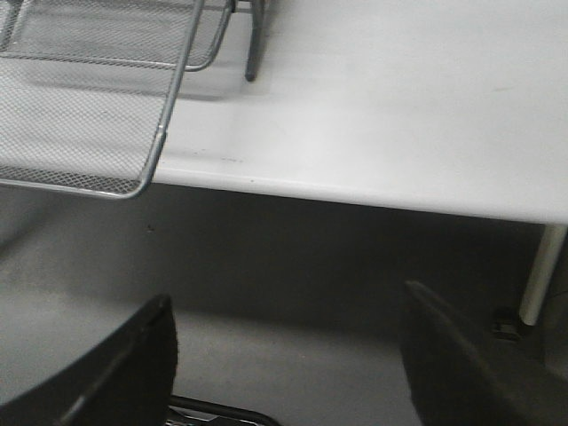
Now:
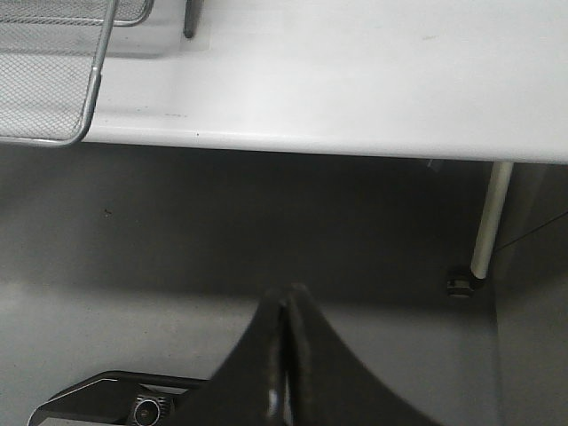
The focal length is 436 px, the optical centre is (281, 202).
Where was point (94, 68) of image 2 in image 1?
[160, 126]
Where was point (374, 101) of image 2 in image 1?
[438, 155]
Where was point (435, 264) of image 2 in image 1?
[480, 306]
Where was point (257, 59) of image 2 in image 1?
[318, 105]
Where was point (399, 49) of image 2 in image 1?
[467, 101]
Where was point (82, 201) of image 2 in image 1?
[126, 216]
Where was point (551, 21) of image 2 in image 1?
out of view
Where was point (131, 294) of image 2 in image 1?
hidden
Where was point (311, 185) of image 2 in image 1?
[352, 213]
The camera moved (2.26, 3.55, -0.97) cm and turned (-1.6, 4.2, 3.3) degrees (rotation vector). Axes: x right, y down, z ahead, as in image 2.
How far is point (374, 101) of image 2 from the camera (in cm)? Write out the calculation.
Match in image 1: (438, 155)
Lens distortion: small
Corrected for the turn = (438, 155) rotated by (1.6, -4.2, -3.3) degrees = (400, 136)
Shift in y = 136 - 101 = 35 px
Pixels from centre = 136 - 202 = -66 px
Depth = (focal length · move down - pixels from centre · move ahead) / shift = (436 · 3.55 - (-66) · (-0.97)) / 35 = (1547.8 - 64.02) / 35 = 1483.78 / 35 = 42.4 cm
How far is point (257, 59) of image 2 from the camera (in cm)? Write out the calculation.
Match in image 1: (318, 105)
Lens distortion: small
Corrected for the turn = (318, 105) rotated by (1.6, -4.2, -3.3) degrees = (280, 91)
Shift in y = 91 - 59 = 32 px
Pixels from centre = 91 - 202 = -111 px
Depth = (focal length · move down - pixels from centre · move ahead) / shift = (436 · 3.55 - (-111) · (-0.97)) / 32 = (1547.8 - 107.67) / 32 = 1440.13 / 32 = 45.0 cm
